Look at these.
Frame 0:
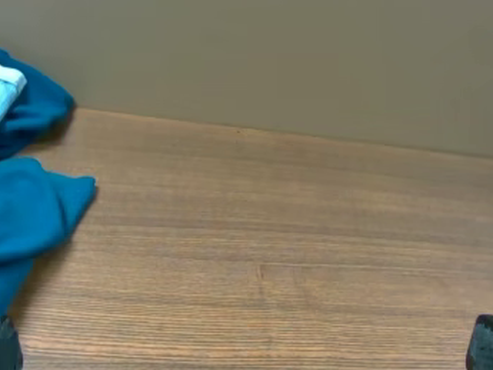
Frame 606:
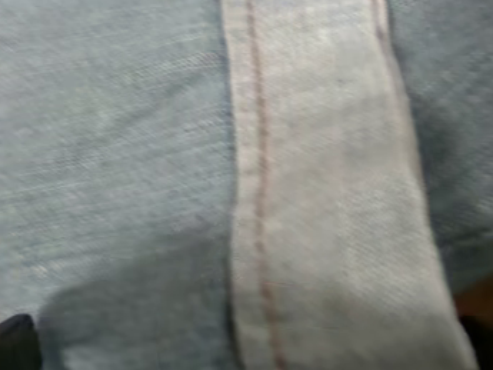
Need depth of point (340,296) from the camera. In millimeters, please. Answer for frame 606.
92
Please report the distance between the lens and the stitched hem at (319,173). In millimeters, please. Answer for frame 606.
100
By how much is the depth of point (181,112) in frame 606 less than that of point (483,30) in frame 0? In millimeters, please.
465
